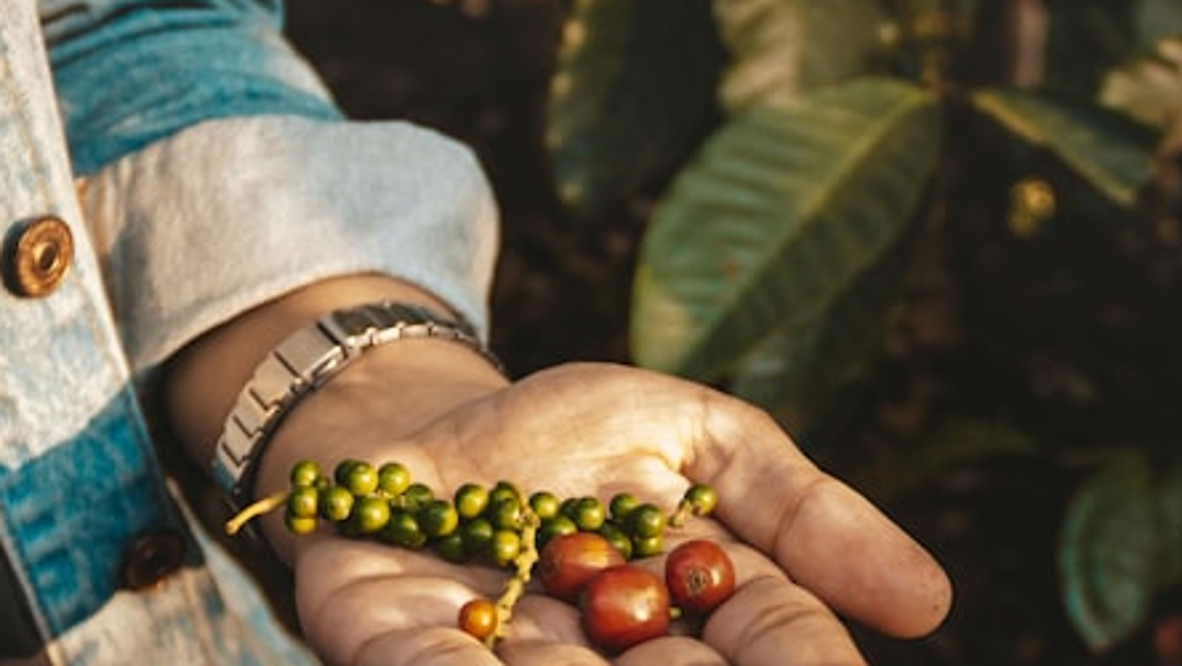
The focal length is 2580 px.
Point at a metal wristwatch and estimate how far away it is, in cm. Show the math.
Location: (312, 371)
Opposite edges: (216, 446), (429, 307)
Span in pixels = sqrt((429 - 216)^2 + (446 - 307)^2) = 254 px
Real span ≈ 6.3 cm
Depth = focal length * real span / span in pixels = 2580 * 6.3 / 254 = 64.0 cm
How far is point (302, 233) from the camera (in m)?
0.642
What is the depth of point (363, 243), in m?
0.650
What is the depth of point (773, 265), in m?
0.776
